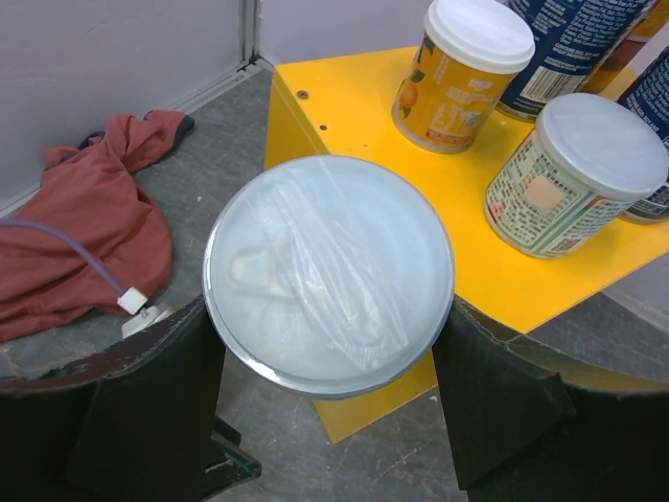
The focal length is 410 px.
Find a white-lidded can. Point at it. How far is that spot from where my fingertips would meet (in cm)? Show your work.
Where the fingertips would meet: pixel (329, 298), depth ≈ 14.9 cm
White-lidded can: pixel (591, 159), depth ≈ 19.1 cm
Ahead = object depth − fingertip depth = 19.1 − 14.9 = 4.2 cm
Right of the fingertips ≈ 12.3 cm
Down from the fingertips ≈ -6.1 cm
Straight-line distance = √(ahead² + right² + down²) = √(4.2² + 12.3² + (-6.1)²) = 14.4 cm
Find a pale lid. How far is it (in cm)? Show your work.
Pixel: (600, 141)
Edges: (546, 106), (662, 183)
Span in pixels = √((662 − 546)² + (183 − 106)²) = 139 px
Real span ≈ 6.6 cm
Depth = focal length × real span / span in pixels = 410 × 6.6 / 139 = 19.5 cm
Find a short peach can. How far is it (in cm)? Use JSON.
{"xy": [477, 44], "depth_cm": 21.9}
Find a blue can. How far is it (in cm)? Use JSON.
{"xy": [577, 31], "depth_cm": 25.7}
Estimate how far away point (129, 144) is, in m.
0.610
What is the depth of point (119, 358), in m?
0.083
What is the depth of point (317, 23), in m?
0.737
